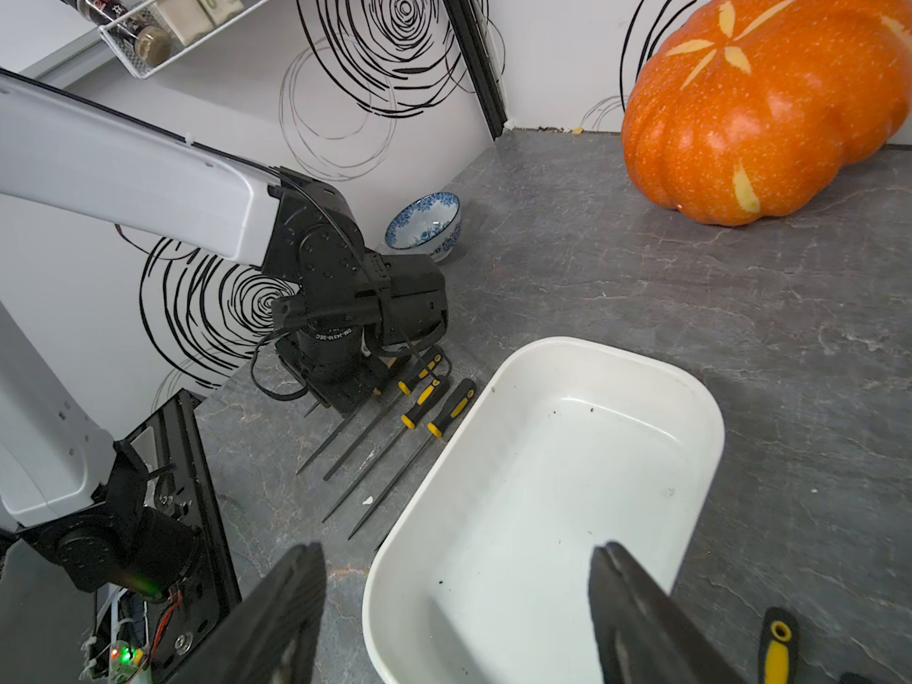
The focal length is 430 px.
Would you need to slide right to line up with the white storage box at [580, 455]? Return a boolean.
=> True
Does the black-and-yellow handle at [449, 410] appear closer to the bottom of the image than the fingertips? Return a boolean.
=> False.
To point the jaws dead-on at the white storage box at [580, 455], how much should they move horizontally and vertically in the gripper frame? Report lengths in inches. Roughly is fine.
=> 4 in right; 6 in down.
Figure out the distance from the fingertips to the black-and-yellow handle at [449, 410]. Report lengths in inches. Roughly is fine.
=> 13 in.
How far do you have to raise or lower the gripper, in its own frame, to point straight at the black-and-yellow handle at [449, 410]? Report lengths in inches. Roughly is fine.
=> 7 in down.
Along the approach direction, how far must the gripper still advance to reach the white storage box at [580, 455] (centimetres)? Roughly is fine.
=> 20 cm.
